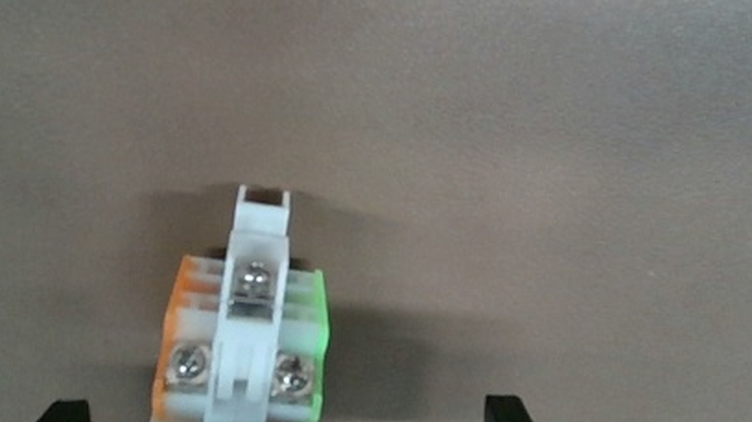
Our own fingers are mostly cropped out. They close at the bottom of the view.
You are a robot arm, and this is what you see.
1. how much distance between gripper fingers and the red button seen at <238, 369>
My estimate: 4.9 centimetres.
